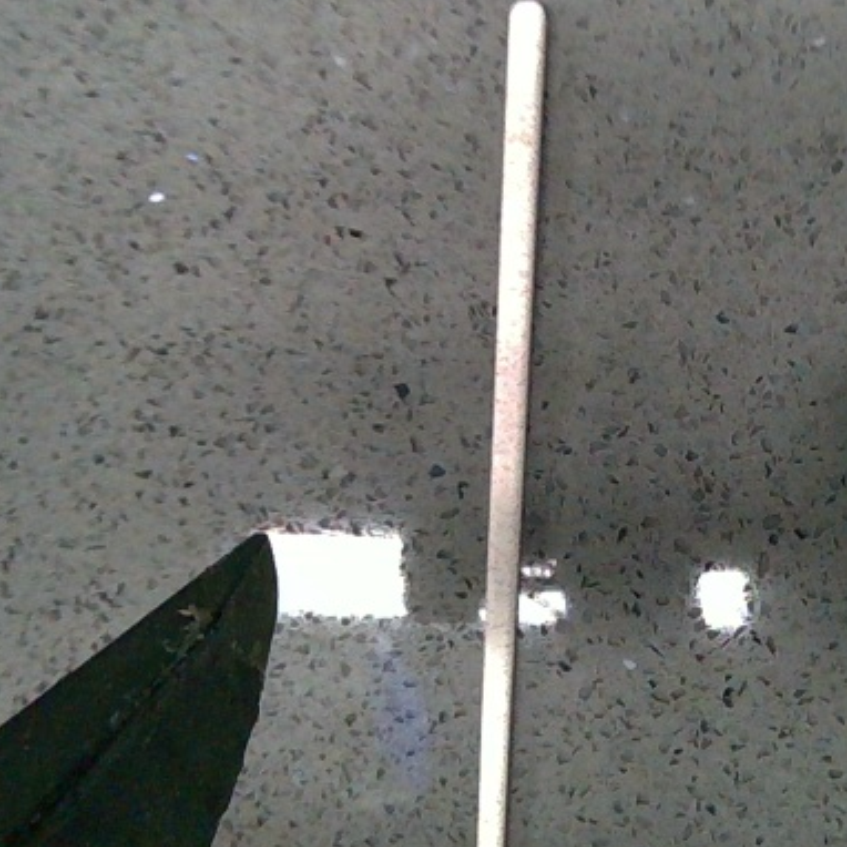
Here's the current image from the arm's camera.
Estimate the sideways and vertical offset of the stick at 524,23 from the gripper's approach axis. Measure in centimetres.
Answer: left 1.4 centimetres / up 4.0 centimetres
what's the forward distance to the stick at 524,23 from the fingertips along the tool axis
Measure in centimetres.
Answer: 11.0 centimetres
